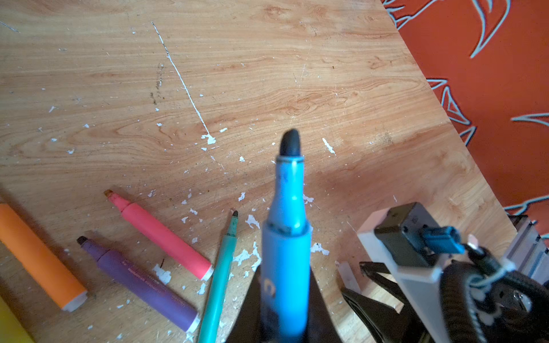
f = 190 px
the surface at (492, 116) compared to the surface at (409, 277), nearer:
The surface at (409, 277).
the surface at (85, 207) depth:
178 millimetres.
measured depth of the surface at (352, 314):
234 millimetres.
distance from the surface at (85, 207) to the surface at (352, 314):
305 millimetres.
